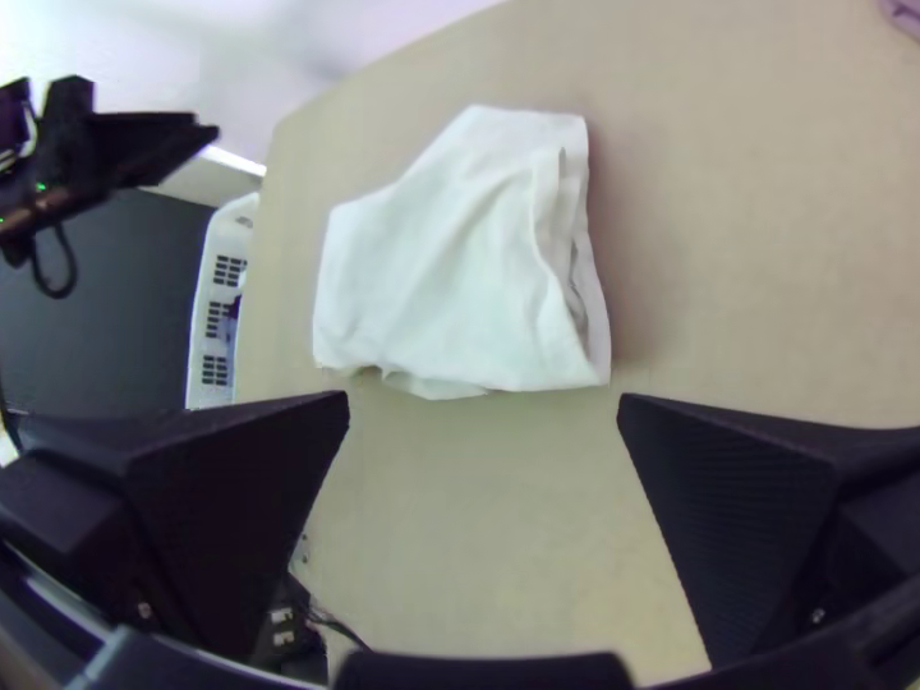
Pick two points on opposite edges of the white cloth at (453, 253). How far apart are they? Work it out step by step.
True span ≈ 20.7 cm
Endpoints: (443, 132), (466, 397)
Span in the image = √((466 − 443)² + (397 − 132)²) = 266 px
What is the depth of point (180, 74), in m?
0.617
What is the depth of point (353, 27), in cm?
55.2
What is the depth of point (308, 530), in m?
0.496
